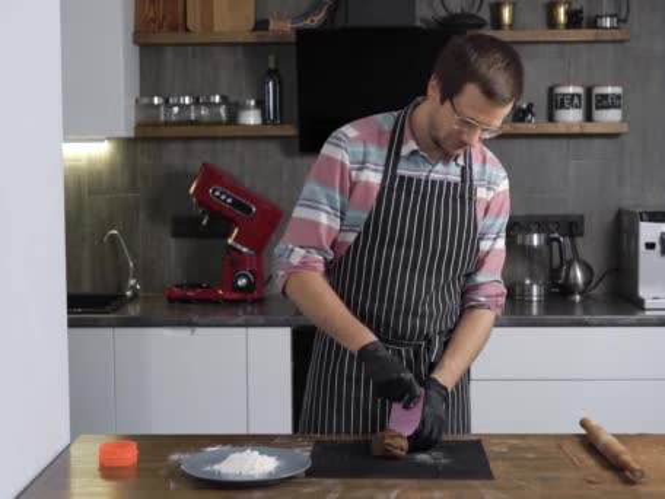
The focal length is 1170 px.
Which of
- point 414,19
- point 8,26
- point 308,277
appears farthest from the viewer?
point 414,19

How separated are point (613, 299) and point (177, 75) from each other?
1.82 meters

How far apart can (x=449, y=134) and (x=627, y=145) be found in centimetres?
220

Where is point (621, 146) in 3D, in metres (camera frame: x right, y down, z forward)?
(1.09, -0.39, 4.40)

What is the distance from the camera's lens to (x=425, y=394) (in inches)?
90.3

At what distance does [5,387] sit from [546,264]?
2886 millimetres

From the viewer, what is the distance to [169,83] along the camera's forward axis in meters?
4.44

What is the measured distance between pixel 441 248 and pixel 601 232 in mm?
2022

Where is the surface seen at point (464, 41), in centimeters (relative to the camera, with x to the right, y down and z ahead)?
(26, -40, 227)

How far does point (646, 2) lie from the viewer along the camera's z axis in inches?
170

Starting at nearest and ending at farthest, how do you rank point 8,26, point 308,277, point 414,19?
1. point 8,26
2. point 308,277
3. point 414,19

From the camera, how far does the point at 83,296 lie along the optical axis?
444 cm

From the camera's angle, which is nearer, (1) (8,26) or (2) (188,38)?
(1) (8,26)

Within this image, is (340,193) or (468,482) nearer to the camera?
(468,482)

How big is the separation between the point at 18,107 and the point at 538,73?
276 centimetres

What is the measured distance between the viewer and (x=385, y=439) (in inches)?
85.3

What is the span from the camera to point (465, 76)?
2.25 metres

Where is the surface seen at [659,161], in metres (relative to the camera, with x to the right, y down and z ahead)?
(1.23, -0.33, 4.38)

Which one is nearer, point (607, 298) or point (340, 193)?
point (340, 193)

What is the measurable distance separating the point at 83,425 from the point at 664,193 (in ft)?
7.45

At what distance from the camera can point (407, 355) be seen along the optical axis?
2574 millimetres

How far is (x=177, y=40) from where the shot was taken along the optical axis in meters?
4.29

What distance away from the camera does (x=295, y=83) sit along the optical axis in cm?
440
